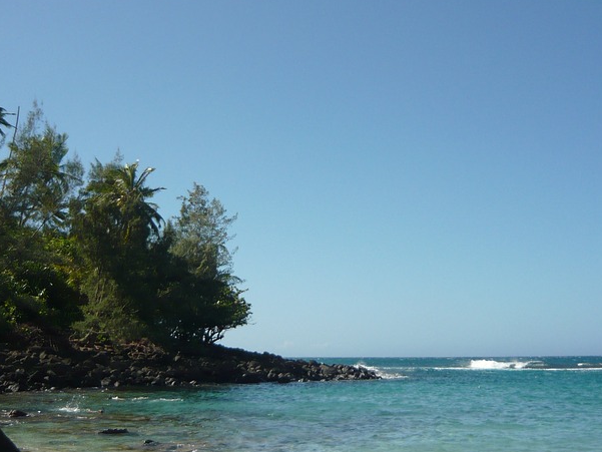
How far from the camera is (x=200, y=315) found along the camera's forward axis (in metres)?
47.2

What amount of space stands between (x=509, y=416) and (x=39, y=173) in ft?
91.9

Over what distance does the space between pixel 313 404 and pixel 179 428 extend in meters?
10.9

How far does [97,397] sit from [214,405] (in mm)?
5008

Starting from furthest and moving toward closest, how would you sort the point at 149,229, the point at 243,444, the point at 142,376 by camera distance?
the point at 149,229, the point at 142,376, the point at 243,444

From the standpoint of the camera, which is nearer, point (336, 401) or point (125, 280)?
point (336, 401)

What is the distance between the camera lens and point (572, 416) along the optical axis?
2485 centimetres

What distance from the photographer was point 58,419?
20233mm

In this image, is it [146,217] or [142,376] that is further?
[146,217]

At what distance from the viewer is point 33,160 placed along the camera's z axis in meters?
39.9

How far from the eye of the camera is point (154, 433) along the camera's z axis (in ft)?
59.7

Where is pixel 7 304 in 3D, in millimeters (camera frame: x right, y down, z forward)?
(-15496, 4110, 38683)

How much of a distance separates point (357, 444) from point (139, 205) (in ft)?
99.3

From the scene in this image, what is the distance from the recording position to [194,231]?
172 feet

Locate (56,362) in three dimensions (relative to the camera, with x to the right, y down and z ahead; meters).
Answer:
(-11.37, 6.32, 34.25)

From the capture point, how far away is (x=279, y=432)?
19.5 metres

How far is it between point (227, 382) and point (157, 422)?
72.5 feet

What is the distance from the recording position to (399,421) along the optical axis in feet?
75.2

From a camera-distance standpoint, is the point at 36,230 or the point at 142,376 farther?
the point at 36,230

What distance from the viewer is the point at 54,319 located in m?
43.2

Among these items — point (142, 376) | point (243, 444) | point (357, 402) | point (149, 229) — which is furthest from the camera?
point (149, 229)

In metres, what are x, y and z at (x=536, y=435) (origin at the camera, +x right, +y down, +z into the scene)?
(6.09, 5.41, 19.31)

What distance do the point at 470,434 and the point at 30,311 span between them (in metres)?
28.9
